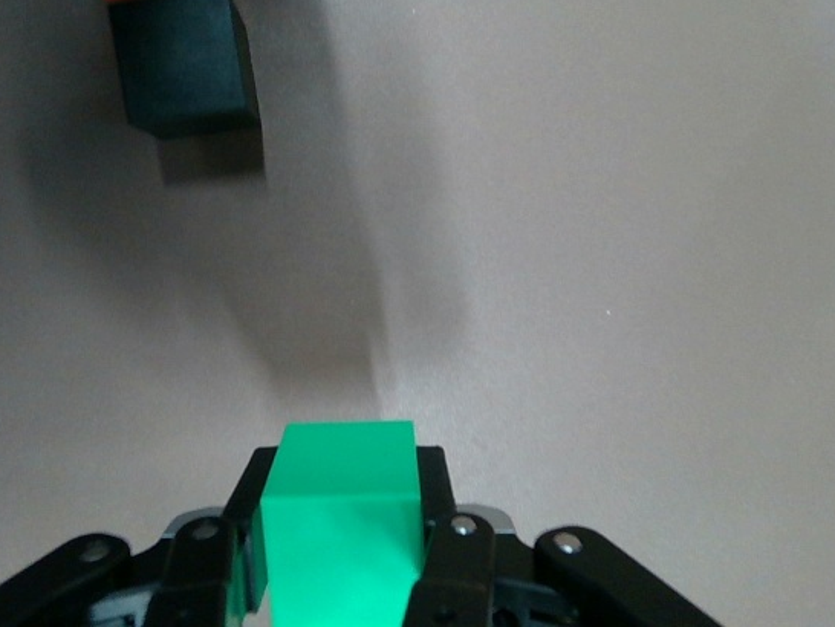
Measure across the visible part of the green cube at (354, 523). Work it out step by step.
True span ≈ 3.4 cm
Opposite edges: (262, 526), (423, 522)
Span in pixels = √((423 - 262)² + (526 - 522)²) = 161 px
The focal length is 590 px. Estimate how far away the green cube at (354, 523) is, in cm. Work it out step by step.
Depth = focal length × true span / span in pixels = 590 × 3.4 / 161 = 12.5 cm
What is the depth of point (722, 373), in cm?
22.8
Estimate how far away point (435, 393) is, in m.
0.22
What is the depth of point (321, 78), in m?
0.21
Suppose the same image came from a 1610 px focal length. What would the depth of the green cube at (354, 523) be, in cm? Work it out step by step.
Depth = focal length × true span / span in pixels = 1610 × 3.4 / 161 = 34.0 cm
